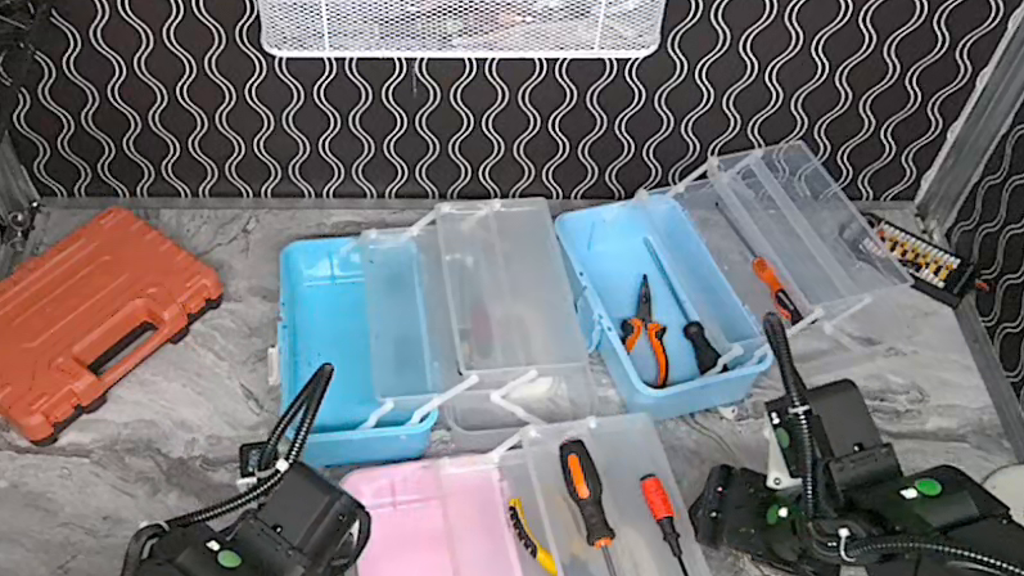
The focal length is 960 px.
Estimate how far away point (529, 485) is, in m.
0.836
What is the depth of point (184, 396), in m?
1.049
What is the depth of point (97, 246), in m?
1.114
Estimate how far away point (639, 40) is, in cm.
92.7
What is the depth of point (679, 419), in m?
1.028
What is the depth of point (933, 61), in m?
1.097
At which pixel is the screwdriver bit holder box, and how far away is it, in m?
(934, 266), 1.137 m
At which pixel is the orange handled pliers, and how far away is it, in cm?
(646, 322), 109.5 cm
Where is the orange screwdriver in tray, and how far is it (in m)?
(766, 273), 1.035 m
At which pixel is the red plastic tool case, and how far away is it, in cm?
(46, 343), 102.8 cm
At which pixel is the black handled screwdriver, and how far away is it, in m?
(706, 355), 1.041 m
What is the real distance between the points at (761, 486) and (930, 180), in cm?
67.5
